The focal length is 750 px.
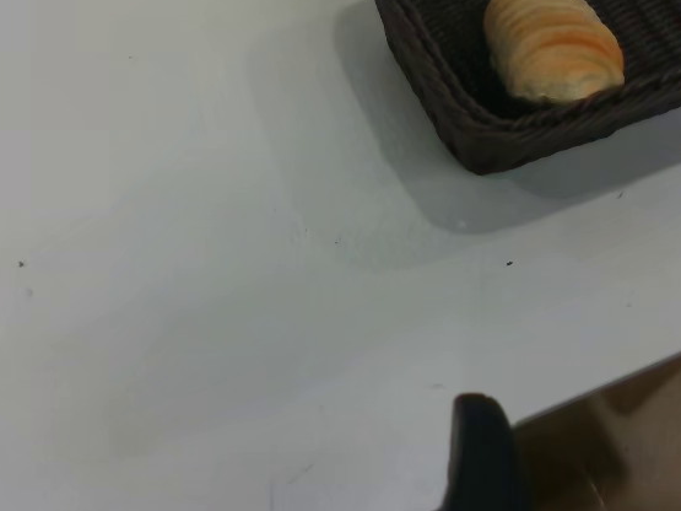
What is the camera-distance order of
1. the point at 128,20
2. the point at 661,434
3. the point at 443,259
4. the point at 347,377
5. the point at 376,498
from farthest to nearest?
the point at 661,434, the point at 128,20, the point at 443,259, the point at 347,377, the point at 376,498

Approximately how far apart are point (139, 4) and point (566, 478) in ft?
3.304

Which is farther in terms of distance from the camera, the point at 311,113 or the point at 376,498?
the point at 311,113

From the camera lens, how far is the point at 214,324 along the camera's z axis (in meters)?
0.450

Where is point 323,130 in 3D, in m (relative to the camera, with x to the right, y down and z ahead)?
(-0.012, -0.084, 0.509)

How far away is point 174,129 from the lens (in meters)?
0.511

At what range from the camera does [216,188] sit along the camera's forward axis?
49.1cm

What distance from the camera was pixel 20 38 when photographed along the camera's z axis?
0.546 metres

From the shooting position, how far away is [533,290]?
0.455 m

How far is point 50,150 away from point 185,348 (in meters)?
0.170

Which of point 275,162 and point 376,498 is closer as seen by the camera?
point 376,498

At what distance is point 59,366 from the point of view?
1.444ft

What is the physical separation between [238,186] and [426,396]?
18.2 centimetres

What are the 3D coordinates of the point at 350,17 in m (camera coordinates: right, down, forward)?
(0.007, -0.171, 0.549)

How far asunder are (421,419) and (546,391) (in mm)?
74

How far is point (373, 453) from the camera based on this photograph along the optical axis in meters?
0.414

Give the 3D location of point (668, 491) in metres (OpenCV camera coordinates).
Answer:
(0.532, 0.385, 1.213)

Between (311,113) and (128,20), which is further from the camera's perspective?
(128,20)

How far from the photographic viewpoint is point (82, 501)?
40.7 cm

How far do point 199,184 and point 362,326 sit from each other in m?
0.144

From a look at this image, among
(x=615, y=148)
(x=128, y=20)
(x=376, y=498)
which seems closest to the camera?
(x=376, y=498)

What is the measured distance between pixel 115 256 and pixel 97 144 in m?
0.085

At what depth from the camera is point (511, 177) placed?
490 millimetres
